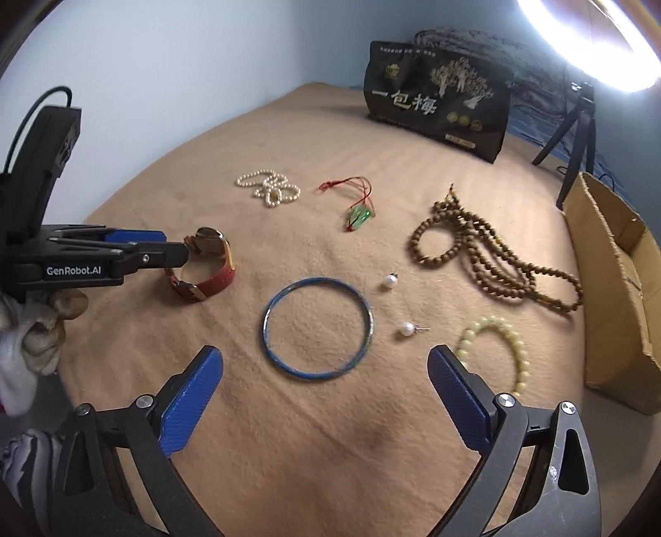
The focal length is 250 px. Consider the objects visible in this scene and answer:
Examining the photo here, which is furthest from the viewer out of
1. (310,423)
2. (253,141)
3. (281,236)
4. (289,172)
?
(253,141)

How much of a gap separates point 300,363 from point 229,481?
0.09 meters

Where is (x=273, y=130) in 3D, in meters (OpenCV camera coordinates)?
(-0.084, -0.233, 0.359)

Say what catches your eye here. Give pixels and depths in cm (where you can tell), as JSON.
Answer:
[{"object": "watch", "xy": [215, 264]}, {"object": "jade pendant", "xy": [359, 215], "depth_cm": 21.2}, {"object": "black bag", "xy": [437, 108], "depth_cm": 28.7}, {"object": "cardboard box", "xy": [611, 289]}, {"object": "pale bead bracelet", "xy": [516, 343]}, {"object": "blue bangle", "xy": [269, 330]}]

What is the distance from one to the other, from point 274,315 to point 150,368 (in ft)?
0.33

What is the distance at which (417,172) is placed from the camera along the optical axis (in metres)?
0.26

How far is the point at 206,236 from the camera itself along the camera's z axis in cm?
19.0

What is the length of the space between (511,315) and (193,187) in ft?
1.15

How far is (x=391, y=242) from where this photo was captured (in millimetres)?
193

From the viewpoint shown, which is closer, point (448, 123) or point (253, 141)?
point (448, 123)

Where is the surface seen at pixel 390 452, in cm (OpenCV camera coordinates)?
(3.4, 9.3, 10.5)

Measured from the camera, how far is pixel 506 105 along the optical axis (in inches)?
8.44

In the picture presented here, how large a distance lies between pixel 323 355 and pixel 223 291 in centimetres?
8.9

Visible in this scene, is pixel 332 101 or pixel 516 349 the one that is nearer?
pixel 516 349

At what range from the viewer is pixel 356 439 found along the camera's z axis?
0.11 meters

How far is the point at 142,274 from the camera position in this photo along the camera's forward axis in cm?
19.6

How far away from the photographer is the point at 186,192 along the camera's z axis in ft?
0.88

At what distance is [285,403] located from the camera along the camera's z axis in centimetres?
12.7
